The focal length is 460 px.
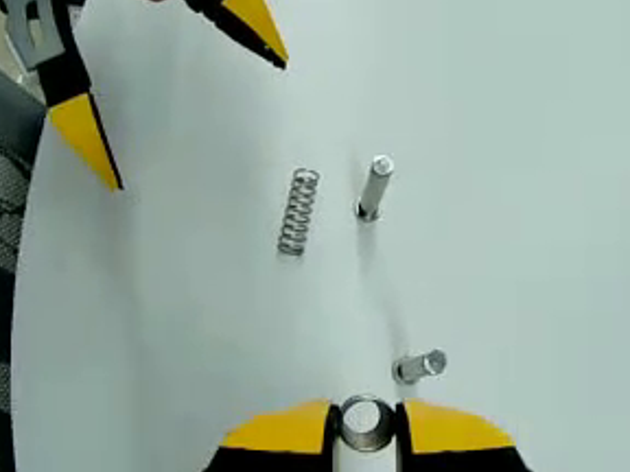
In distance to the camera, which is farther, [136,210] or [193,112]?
[193,112]

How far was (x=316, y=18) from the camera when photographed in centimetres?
34.6

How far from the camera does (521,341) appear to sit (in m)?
0.260

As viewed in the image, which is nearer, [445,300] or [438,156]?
[445,300]

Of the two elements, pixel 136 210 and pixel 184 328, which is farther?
pixel 136 210

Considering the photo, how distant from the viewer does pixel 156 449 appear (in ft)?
0.759

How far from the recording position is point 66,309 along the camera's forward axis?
25.7 cm

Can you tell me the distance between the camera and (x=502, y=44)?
34.7cm

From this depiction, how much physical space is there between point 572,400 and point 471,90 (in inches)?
9.31

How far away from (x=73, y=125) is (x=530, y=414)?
0.947 ft

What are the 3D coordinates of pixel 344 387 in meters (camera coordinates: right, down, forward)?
(0.015, 0.085, 0.249)

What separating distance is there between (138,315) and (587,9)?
491 millimetres

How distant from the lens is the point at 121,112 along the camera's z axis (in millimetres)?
307

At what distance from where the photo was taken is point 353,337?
0.259 meters

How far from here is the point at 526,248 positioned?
0.925ft

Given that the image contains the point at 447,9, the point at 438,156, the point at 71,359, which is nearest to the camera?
the point at 71,359

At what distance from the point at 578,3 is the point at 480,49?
0.541 ft

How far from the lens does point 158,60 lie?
325mm

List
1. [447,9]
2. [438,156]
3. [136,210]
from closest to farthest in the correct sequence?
[136,210], [438,156], [447,9]

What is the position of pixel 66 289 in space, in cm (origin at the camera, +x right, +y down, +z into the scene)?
(-15.6, 3.7, 26.1)

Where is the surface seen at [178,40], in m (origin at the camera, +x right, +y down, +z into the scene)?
(-0.112, -0.152, 0.333)

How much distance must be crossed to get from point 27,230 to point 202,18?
215mm

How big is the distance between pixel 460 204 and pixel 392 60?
12.7cm
